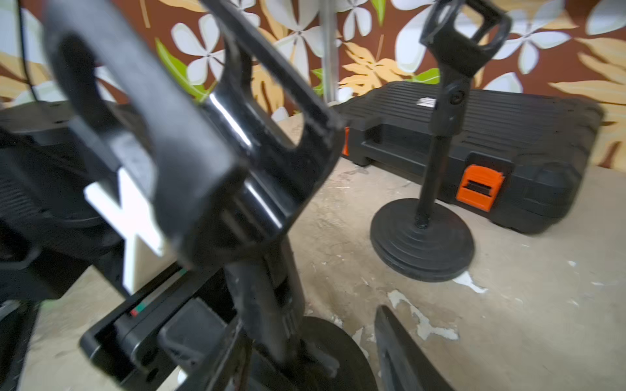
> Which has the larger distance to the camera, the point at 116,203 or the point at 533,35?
the point at 533,35
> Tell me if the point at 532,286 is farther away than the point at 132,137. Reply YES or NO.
YES
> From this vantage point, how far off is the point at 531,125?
291 millimeters
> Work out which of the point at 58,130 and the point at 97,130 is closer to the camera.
the point at 97,130
